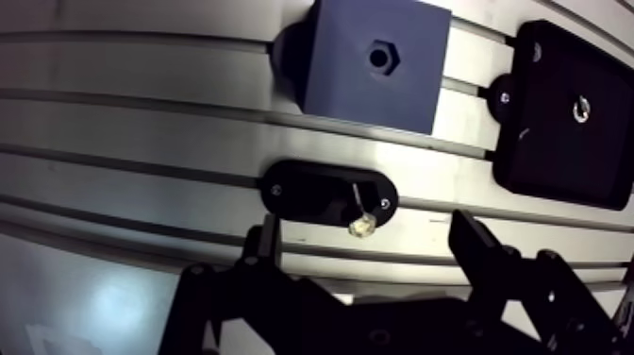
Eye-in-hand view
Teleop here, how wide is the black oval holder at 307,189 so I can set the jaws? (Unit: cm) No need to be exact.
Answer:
5 cm.
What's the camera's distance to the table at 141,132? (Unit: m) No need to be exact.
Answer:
0.25 m.
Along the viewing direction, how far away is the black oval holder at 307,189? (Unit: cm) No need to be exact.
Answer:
26 cm.
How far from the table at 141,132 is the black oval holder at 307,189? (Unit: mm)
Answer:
132 mm.
